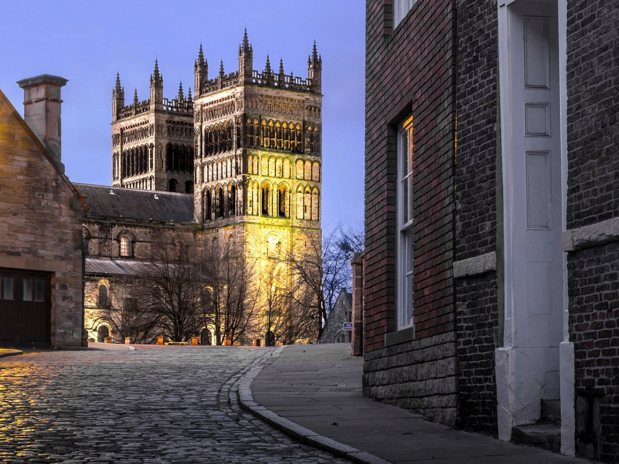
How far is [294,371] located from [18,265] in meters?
20.1

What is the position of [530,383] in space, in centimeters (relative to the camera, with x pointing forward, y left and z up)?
(1150, -201, -138)

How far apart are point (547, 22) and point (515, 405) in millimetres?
3649

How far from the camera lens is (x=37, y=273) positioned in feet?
133

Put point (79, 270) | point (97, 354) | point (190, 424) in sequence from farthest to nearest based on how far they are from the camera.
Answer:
point (79, 270)
point (97, 354)
point (190, 424)

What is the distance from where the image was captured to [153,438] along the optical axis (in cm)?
1195

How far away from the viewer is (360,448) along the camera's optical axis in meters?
11.1

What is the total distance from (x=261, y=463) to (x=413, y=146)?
536 cm

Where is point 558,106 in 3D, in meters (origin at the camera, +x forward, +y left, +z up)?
(12.05, -2.38, 1.20)

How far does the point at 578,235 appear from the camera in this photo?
10356mm

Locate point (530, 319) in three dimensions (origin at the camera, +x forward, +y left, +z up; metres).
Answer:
(11.61, -2.04, -0.81)

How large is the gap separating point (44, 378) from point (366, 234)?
589cm

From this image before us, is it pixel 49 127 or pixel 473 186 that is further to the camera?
pixel 49 127

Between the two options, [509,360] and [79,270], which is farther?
[79,270]

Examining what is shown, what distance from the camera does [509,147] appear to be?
11.8 m

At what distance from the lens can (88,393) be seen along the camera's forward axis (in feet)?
54.7

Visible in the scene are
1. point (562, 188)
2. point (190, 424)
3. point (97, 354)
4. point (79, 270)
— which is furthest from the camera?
point (79, 270)

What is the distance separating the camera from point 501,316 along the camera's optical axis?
11.8 meters

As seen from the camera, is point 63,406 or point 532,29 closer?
point 532,29

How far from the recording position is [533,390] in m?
11.5

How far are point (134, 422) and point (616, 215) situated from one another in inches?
229

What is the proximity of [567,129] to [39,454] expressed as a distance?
5.28 metres

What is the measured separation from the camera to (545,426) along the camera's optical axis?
1128 centimetres
